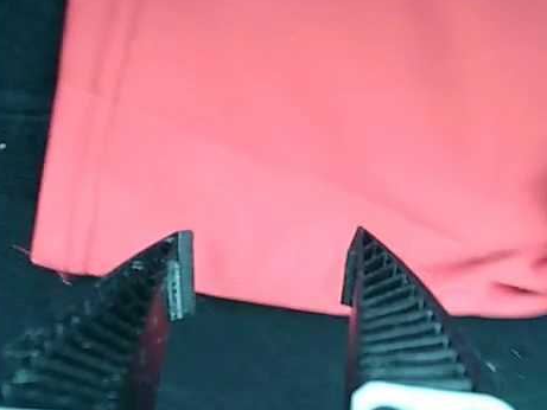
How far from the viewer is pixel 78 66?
18.6 centimetres

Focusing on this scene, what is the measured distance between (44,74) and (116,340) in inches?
5.01

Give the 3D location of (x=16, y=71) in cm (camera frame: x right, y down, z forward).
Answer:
(-9.1, -4.7, 18.5)

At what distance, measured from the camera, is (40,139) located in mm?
195

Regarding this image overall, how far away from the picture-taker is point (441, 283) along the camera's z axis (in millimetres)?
221

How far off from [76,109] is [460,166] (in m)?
0.15

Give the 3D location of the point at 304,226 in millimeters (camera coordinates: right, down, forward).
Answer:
(12, 9, 217)

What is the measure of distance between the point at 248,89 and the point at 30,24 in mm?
79

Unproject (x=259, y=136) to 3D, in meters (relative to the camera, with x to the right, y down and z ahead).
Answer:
(-0.005, -0.026, 0.201)

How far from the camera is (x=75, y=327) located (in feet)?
0.31

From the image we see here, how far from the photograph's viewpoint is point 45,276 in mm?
214

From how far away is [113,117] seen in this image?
0.20 metres

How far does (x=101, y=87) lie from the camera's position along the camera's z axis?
19.0 centimetres

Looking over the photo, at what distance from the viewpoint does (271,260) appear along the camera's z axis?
0.22m

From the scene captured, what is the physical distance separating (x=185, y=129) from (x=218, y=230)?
0.139 ft

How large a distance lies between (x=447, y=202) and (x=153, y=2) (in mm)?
134

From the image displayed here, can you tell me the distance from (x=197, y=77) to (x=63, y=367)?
4.97 inches

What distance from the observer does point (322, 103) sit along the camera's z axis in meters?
0.20
